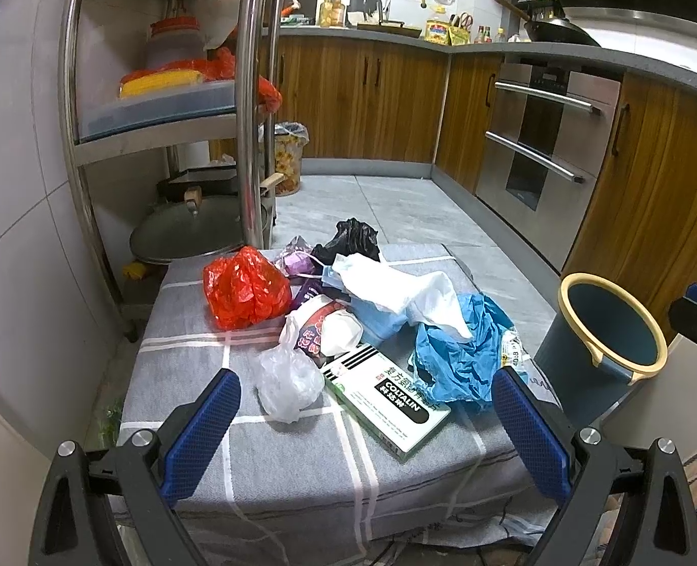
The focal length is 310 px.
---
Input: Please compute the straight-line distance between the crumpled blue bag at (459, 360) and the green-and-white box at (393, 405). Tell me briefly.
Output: It's about 87 millimeters.
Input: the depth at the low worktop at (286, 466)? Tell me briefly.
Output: 247 millimeters from the camera.
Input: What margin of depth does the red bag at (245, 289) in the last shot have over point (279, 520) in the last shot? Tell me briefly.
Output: My estimate is 99 millimeters.
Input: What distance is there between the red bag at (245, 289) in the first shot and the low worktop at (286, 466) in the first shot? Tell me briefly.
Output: Straight line: 194 millimeters.
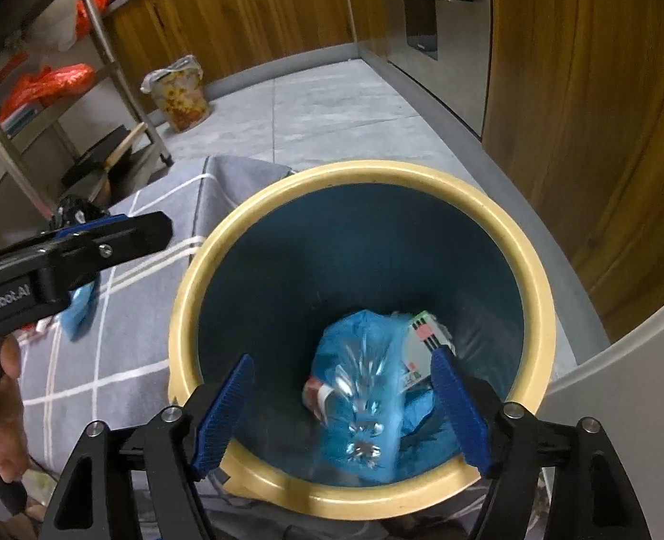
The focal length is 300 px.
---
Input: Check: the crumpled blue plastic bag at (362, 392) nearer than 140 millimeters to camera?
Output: No
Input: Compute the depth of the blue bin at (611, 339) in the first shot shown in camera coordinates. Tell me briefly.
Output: That's 417 millimeters.
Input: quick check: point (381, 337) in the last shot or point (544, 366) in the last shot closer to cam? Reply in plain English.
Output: Point (544, 366) in the last shot, by the look of it.
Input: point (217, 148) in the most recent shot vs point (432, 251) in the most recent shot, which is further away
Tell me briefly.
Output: Point (217, 148) in the most recent shot is more distant.
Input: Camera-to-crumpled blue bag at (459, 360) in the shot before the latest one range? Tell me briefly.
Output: Its depth is about 311 millimeters.
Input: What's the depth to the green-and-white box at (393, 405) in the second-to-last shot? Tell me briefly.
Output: Its depth is about 288 millimeters.
